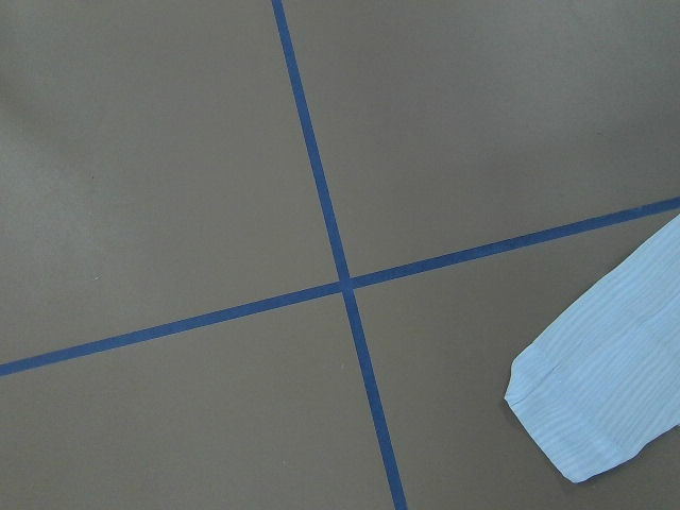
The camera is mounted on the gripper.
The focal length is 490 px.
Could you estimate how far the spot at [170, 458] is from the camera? The depth is 16.4 inches.
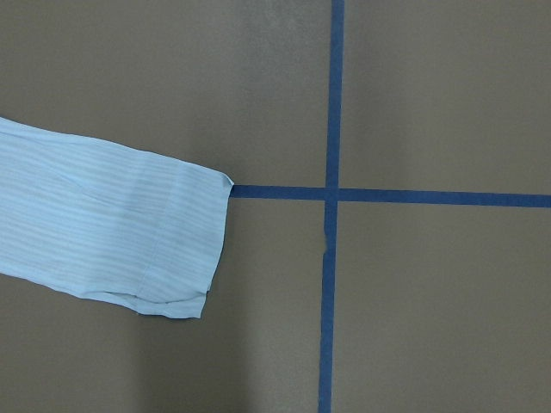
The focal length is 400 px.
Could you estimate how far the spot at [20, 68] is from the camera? The depth is 12.4 inches.
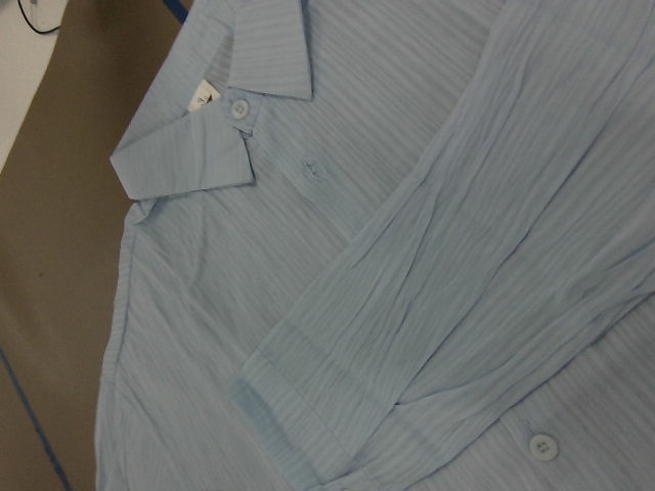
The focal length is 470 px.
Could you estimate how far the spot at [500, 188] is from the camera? The depth is 9.1 inches.
